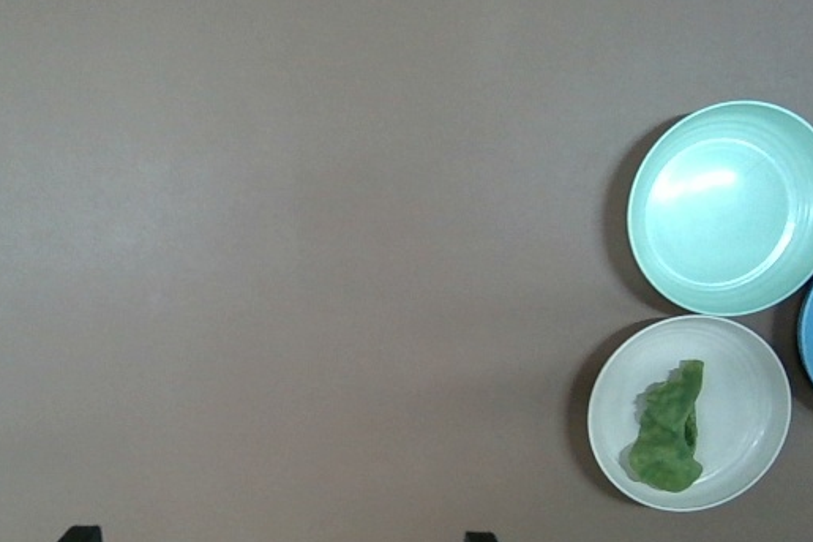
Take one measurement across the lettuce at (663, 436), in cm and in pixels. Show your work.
Physical span ≈ 11.2 cm
Edge pixels: (663, 490), (665, 378)
Span in the image = √((665 − 663)² + (490 − 378)²) = 112 px
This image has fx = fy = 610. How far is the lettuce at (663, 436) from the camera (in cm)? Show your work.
Distance = focal length × physical span ÷ span in the image = 610 × 11.2 ÷ 112 = 61.0 cm
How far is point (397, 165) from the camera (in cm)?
58.8
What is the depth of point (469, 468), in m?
0.627
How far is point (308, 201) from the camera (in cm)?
59.3
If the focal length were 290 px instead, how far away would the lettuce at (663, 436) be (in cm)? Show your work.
Distance = focal length × physical span ÷ span in the image = 290 × 11.2 ÷ 112 = 29.0 cm
